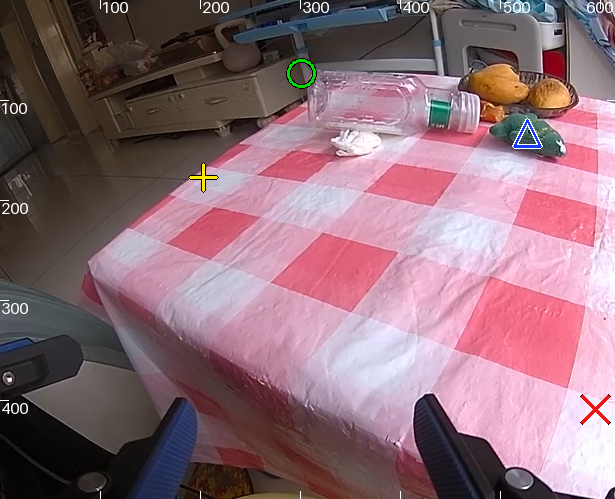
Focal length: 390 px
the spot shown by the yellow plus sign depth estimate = 37.9 centimetres
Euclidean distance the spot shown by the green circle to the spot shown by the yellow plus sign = 146.5 centimetres
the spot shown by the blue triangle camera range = 28.3 centimetres
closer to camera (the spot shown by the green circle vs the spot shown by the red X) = the spot shown by the red X
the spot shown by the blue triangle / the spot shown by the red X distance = 24.2 centimetres
